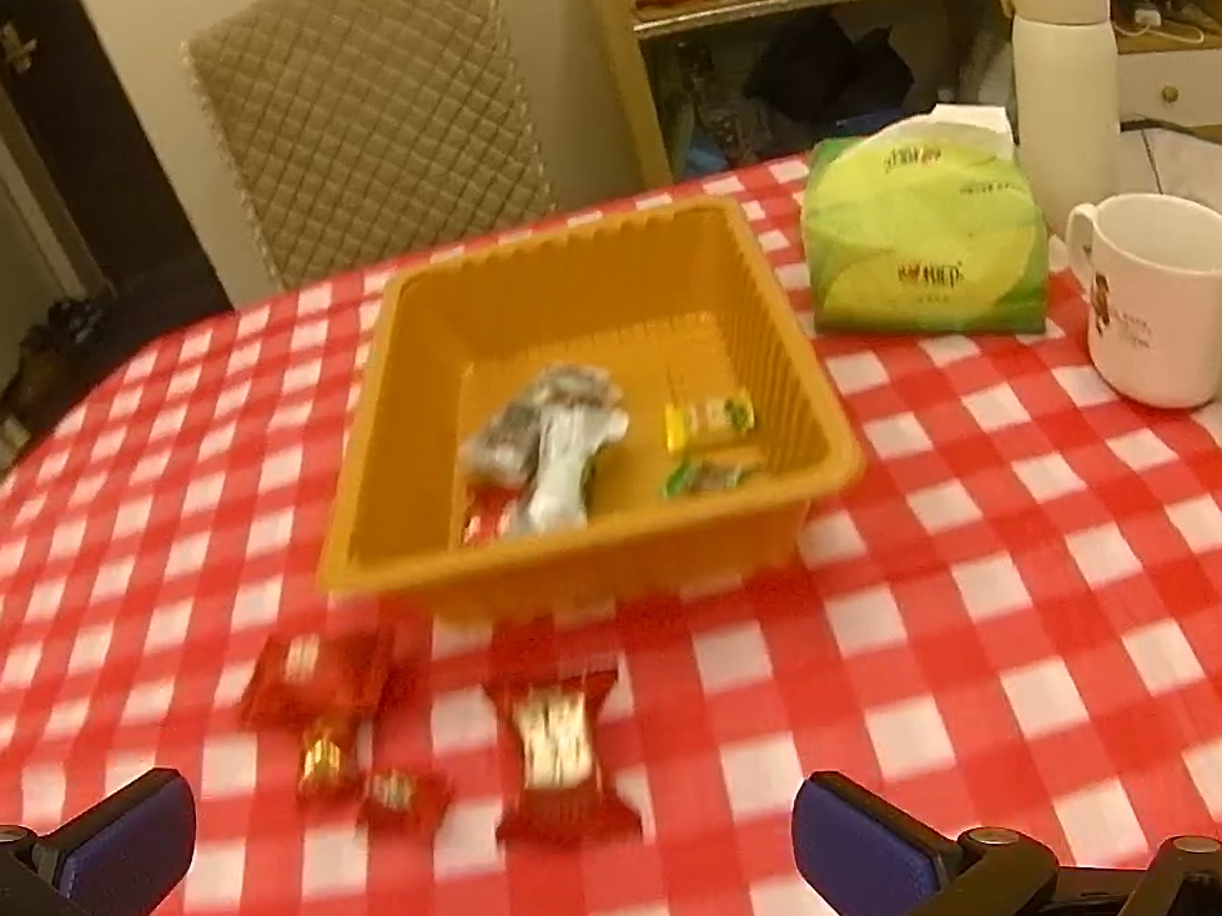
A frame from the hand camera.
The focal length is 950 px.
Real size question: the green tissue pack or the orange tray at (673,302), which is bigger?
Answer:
the orange tray
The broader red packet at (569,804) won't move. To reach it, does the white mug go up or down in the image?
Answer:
down
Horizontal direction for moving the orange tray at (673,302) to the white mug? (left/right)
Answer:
right
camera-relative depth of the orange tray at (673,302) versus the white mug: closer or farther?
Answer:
farther
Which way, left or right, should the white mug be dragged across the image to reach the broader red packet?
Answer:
left
